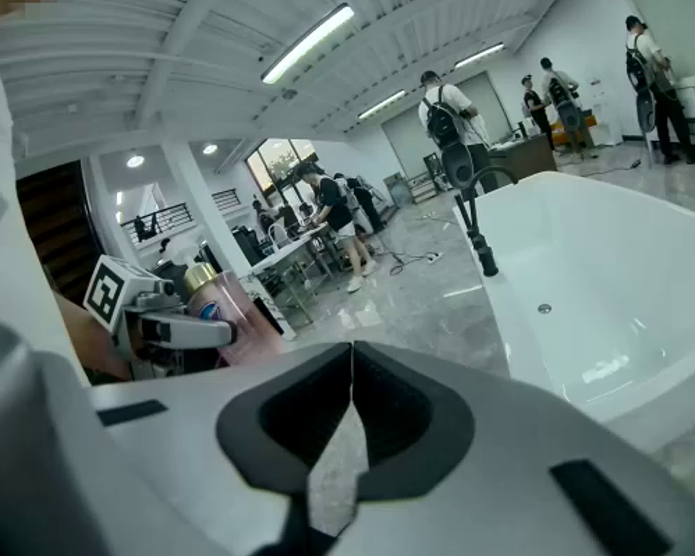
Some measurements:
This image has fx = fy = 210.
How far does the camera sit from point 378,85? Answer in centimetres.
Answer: 324.5 centimetres.
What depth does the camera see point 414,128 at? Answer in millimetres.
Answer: 3910 millimetres.
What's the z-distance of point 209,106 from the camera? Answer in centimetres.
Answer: 182.5 centimetres.
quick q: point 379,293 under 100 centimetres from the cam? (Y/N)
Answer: N.
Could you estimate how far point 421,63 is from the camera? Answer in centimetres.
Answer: 268.7 centimetres.
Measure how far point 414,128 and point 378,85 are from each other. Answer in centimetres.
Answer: 128.6 centimetres.
